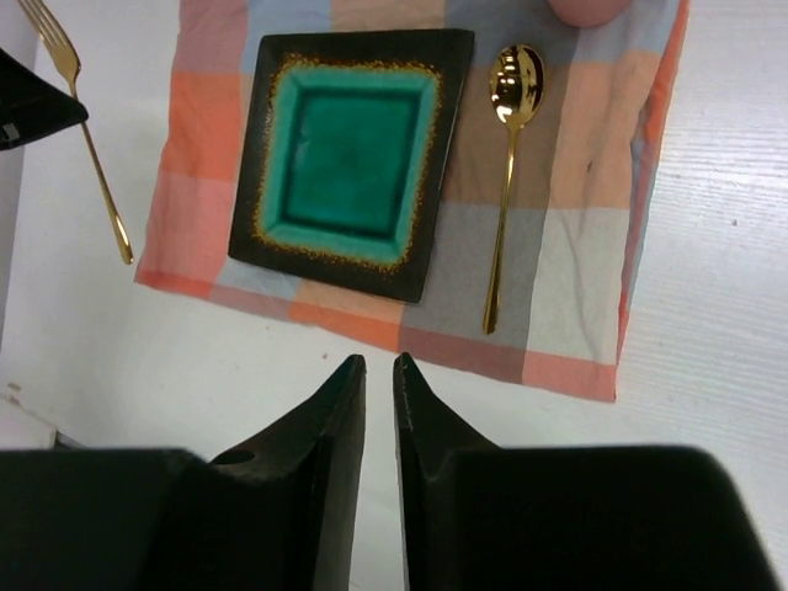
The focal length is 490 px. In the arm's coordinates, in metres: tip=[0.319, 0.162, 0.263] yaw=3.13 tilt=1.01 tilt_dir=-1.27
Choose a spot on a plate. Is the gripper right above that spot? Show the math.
Plate: pixel (353, 110)
Where the gripper would land: (530, 343)
Offset right in the image ≈ -0.136 m
Offset up in the image ≈ 0.197 m
Image right, in the arm's axes = (cos(yaw), sin(yaw)) = (cos(3.13), sin(3.13)) = (-1.000, 0.012)
Image up, in the arm's axes = (-sin(yaw), cos(yaw)) = (-0.012, -1.000)
Move = offset right × image right + offset up × image up = -0.136 × (-1.000, 0.012) + 0.197 × (-0.012, -1.000) = (0.134, -0.199) m
Goal = tip + move = (0.319, 0.162) + (0.134, -0.199) = (0.453, -0.037) m
Length of the move = √(0.134² + (-0.199)²) = 0.240 m
Lined up (within 0.02 m)? 0.240 ≥ 0.02, so no
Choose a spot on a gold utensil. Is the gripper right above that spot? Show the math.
Gold utensil: pixel (44, 24)
Where the gripper would land: (530, 343)
Offset right in the image ≈ -0.333 m
Offset up in the image ≈ 0.253 m
Image right, in the arm's axes = (cos(yaw), sin(yaw)) = (cos(3.13), sin(3.13)) = (-1.000, 0.012)
Image up, in the arm's axes = (-sin(yaw), cos(yaw)) = (-0.012, -1.000)
Move = offset right × image right + offset up × image up = -0.333 × (-1.000, 0.012) + 0.253 × (-0.012, -1.000) = (0.330, -0.257) m
Goal = tip + move = (0.319, 0.162) + (0.330, -0.257) = (0.649, -0.095) m
Length of the move = √(0.330² + (-0.257)²) = 0.418 m
Lined up (within 0.02 m)? 0.418 ≥ 0.02, so no
